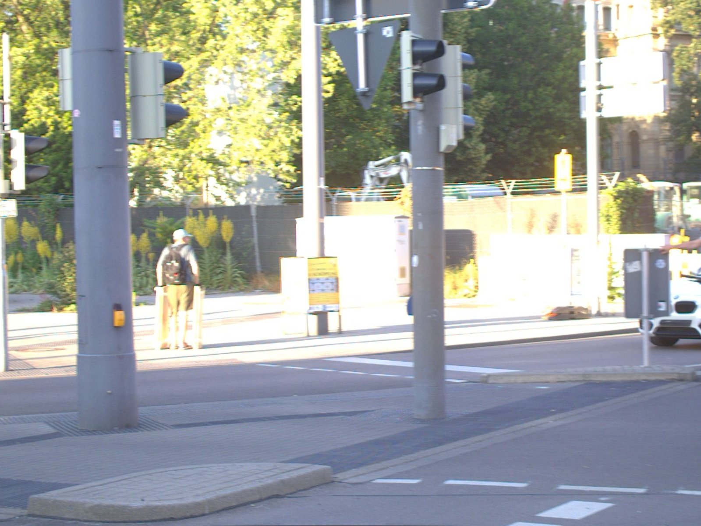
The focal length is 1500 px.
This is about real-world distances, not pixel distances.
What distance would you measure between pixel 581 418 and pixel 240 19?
1729 inches

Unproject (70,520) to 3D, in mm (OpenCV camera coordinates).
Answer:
(-1526, 1392, 8164)

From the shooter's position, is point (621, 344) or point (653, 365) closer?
point (653, 365)

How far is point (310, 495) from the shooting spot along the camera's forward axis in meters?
8.95

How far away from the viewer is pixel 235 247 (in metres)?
39.9

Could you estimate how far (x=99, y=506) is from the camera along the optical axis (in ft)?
26.9

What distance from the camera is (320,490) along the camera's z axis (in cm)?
907

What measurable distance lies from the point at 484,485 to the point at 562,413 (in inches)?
156

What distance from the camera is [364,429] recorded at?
12305mm

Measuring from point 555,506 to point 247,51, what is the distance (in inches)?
1751

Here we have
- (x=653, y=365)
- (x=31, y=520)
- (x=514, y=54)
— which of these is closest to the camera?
(x=31, y=520)

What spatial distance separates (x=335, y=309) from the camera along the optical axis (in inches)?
957

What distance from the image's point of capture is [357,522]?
321 inches

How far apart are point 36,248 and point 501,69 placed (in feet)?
112

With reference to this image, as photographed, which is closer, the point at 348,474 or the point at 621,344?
the point at 348,474

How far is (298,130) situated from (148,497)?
46.0 m

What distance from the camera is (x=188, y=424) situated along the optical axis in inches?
516

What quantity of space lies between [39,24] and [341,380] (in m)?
42.5

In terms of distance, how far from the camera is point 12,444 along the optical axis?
12.0 m

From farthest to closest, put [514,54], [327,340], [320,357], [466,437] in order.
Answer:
1. [514,54]
2. [327,340]
3. [320,357]
4. [466,437]

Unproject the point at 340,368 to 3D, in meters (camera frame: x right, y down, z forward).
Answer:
(-0.13, 1.34, 19.11)

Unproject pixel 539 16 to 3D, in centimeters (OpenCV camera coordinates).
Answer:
(952, -1234, 7587)

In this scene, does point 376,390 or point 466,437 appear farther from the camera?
point 376,390
